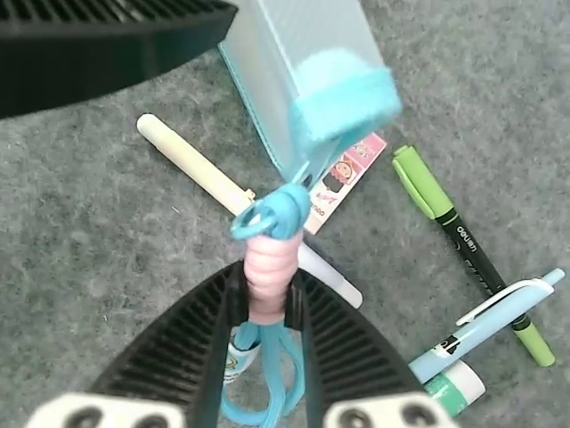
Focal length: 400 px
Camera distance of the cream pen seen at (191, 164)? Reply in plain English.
Somewhere near 20.2 centimetres.

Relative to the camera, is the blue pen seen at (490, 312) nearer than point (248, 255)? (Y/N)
N

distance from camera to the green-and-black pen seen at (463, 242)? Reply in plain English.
Depth: 21.2 centimetres.

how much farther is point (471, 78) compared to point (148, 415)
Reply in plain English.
Just about 15.5 centimetres.

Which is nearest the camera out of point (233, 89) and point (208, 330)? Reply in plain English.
Point (208, 330), it seems.

